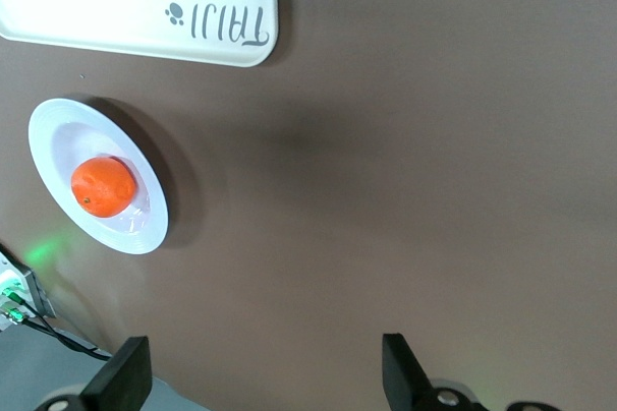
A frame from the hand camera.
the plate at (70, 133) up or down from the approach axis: up
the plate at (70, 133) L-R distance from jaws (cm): 26.3 left
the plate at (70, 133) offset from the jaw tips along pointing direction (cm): 33.8
